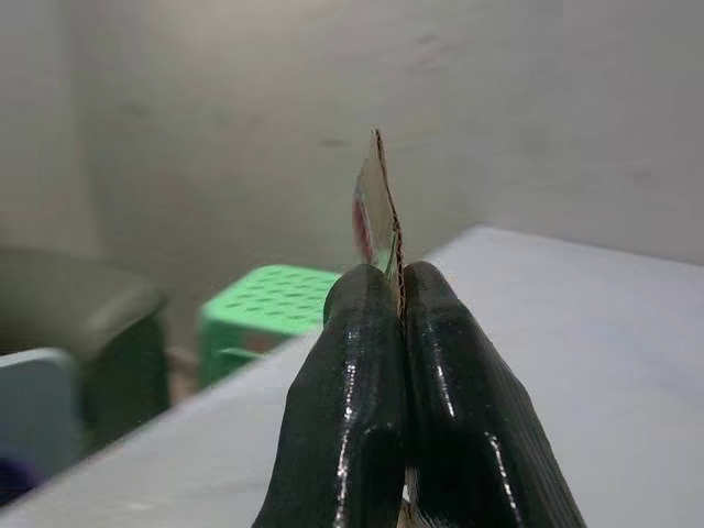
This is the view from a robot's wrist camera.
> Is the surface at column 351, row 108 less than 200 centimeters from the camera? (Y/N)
Y
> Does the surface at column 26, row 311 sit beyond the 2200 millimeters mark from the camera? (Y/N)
N
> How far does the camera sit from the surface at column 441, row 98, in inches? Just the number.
33.2
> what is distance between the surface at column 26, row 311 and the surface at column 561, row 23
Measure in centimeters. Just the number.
115.2
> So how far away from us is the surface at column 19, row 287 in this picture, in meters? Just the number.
0.944
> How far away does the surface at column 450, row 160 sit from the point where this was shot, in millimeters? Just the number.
869
